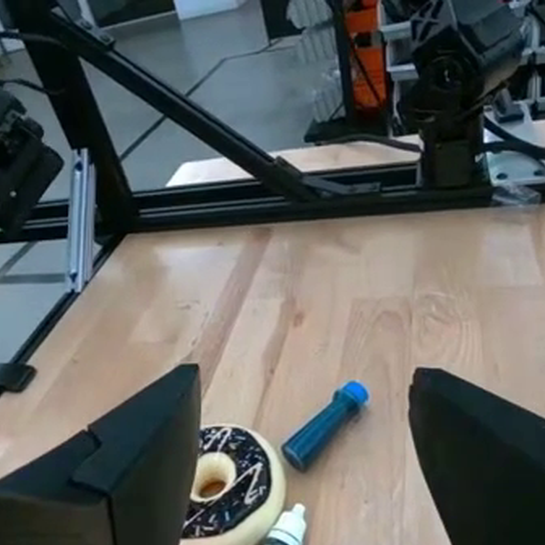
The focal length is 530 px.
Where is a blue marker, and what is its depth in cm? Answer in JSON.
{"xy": [302, 448], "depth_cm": 30.1}
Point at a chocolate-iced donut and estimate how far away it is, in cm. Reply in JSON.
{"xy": [237, 497], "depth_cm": 27.1}
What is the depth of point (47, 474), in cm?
6.2
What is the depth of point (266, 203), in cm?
55.2
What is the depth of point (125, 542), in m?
0.06
